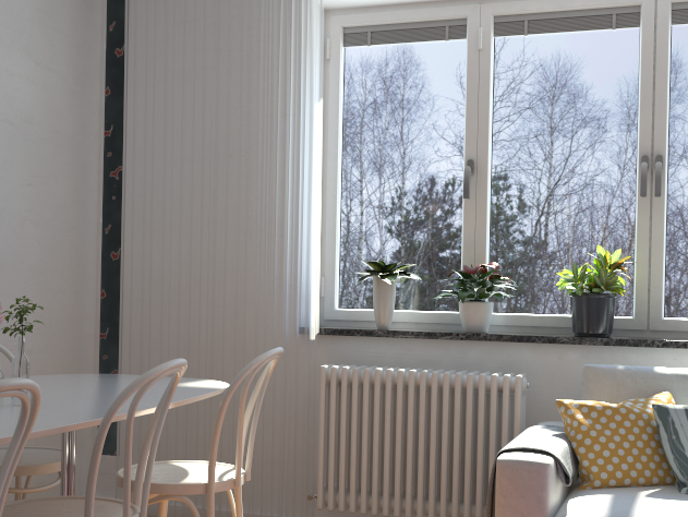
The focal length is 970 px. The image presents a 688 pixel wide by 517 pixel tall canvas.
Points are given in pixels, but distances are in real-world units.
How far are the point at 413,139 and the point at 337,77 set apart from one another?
477 mm

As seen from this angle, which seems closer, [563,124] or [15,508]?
[15,508]

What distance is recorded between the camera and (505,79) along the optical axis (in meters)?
4.41

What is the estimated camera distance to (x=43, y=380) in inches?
130

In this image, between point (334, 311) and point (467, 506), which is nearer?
point (467, 506)

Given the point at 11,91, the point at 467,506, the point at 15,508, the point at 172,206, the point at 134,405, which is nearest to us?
the point at 134,405

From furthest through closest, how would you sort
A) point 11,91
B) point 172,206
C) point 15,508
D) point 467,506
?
point 172,206
point 11,91
point 467,506
point 15,508

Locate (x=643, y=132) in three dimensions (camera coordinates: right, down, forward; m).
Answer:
(1.28, -0.54, 4.16)

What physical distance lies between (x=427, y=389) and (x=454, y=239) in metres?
0.79

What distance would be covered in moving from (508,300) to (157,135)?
1820mm

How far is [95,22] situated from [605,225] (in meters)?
2.63

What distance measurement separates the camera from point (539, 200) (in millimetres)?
4336

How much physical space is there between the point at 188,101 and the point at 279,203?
2.22ft

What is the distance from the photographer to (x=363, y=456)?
4.06 meters

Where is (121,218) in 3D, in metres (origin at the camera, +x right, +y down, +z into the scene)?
(-1.10, -0.19, 4.77)

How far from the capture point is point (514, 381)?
3906 mm

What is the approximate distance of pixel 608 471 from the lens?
3.22 m

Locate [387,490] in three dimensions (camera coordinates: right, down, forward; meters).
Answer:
(0.18, 0.97, 4.02)

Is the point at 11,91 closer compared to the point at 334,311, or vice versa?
the point at 11,91

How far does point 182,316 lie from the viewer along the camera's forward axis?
4.53 meters

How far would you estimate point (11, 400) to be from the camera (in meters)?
2.56

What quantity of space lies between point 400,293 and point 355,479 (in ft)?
3.02

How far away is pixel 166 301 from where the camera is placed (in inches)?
180
